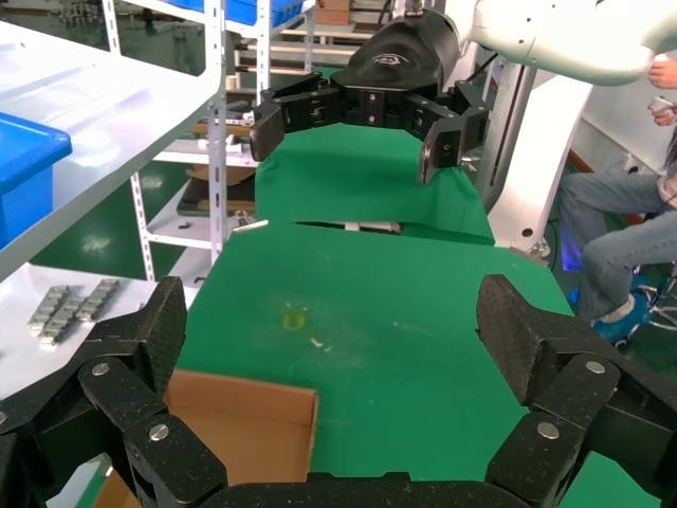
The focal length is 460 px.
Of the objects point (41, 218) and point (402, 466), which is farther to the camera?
point (402, 466)

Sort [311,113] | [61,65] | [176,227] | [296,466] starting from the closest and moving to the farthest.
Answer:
[311,113]
[296,466]
[61,65]
[176,227]

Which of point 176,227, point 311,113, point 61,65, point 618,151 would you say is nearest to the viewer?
point 311,113

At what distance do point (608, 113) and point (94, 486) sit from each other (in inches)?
155.40

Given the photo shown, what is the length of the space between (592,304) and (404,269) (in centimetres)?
136.3

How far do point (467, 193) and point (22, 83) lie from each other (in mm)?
1151

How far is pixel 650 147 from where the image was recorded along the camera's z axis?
118.08 inches

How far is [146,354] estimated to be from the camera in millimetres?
115

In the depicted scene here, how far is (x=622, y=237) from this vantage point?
67.75 inches

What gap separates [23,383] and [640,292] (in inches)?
90.38

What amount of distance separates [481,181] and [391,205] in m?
0.752

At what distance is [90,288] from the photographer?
882 mm

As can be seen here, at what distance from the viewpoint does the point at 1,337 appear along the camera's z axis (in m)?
0.749

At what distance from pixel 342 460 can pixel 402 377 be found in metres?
0.154

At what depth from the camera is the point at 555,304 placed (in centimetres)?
80.3

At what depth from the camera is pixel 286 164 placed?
4.551 feet

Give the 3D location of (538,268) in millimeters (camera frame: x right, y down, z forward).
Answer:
(372, 27, 893)

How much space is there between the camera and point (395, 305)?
0.747 m

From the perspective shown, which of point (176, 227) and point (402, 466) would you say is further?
point (176, 227)

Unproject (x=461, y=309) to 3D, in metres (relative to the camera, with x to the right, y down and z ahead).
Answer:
(0.196, 0.090, 0.759)

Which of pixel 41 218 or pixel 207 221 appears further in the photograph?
pixel 207 221

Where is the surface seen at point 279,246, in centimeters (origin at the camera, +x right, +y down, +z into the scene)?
(-11.2, -1.5, 86.4)

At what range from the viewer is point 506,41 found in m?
0.553
